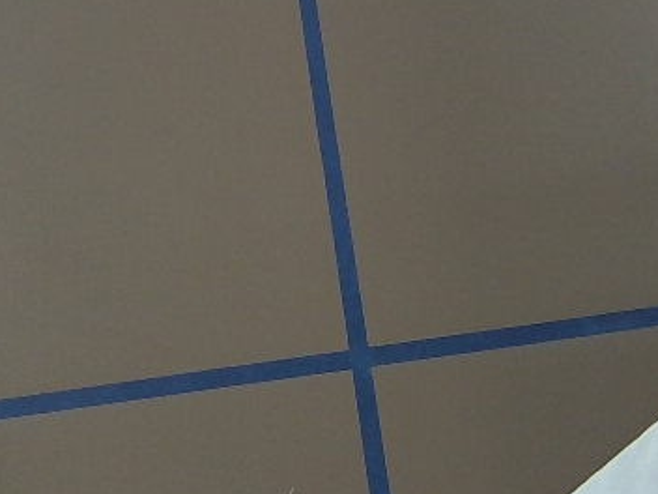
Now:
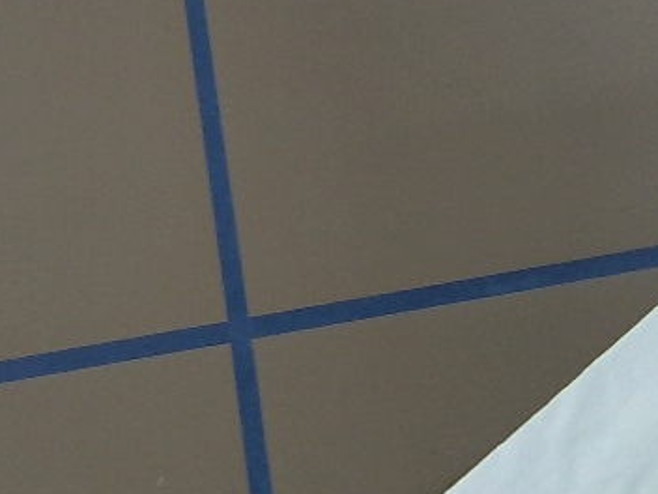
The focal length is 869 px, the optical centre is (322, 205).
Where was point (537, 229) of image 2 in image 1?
[629, 276]
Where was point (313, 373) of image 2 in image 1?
[425, 400]
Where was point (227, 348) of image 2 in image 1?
[349, 374]
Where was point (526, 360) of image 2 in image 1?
[620, 395]
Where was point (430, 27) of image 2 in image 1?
[531, 92]
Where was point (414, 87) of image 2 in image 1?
[516, 145]
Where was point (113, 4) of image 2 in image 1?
[247, 67]
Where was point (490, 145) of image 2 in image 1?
[586, 199]
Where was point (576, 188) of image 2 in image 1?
out of view
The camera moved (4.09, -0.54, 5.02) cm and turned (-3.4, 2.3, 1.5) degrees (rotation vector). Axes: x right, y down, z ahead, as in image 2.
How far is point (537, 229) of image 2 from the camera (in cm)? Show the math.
Match in image 1: (629, 276)
Lens distortion: small
Without the rotation = (629, 276) rotated by (3.4, -2.3, -1.5) degrees = (591, 216)
Shift in x = 591 - 537 = 54 px
Pixels from centre = 591 - 322 = 269 px
Depth = (focal length * move right - pixels from centre * move ahead) / shift = (869 * 4.09 - 269 * 5.02) / 54 = (3554.21 - 1350.38) / 54 = 2203.83 / 54 = 40.8 cm
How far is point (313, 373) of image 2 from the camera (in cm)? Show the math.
Match in image 1: (425, 400)
Lens distortion: small
Without the rotation = (425, 400) rotated by (3.4, -2.3, -1.5) degrees = (393, 344)
Shift in x = 393 - 313 = 80 px
Pixels from centre = 393 - 322 = 71 px
Depth = (focal length * move right - pixels from centre * move ahead) / shift = (869 * 4.09 - 71 * 5.02) / 80 = (3554.21 - 356.42) / 80 = 3197.79 / 80 = 40.0 cm
